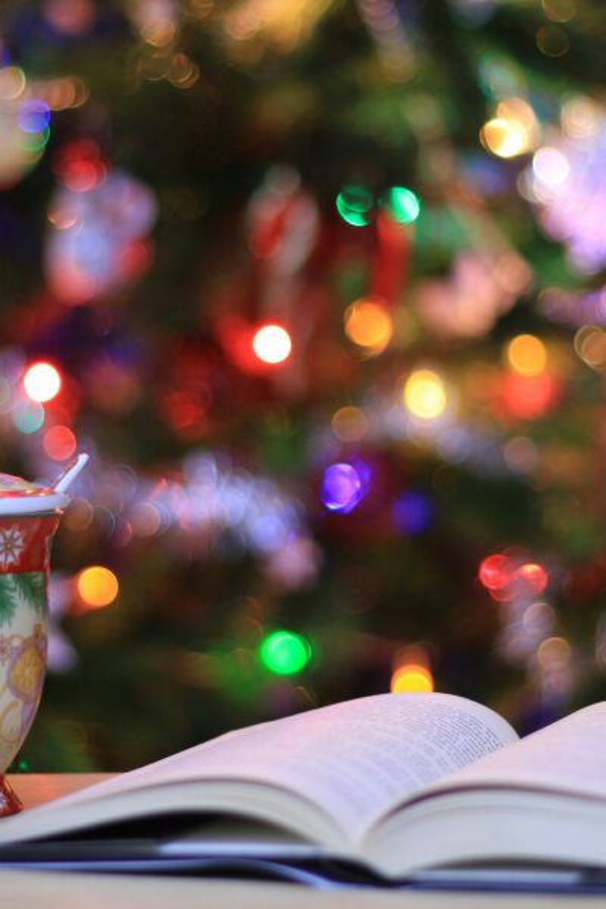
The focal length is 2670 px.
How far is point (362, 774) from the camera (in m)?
0.912
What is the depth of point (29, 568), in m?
0.976
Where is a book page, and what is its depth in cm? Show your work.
Position in the image: (338, 753)
Edge pixels: (65, 799), (515, 735)
Apparent size = sqrt((515 - 65)^2 + (799 - 735)^2) = 455 px
Real size ≈ 16.0 cm
Depth = focal length * real size / apparent size = 2670 * 16.0 / 455 = 93.9 cm
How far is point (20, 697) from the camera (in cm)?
97.7
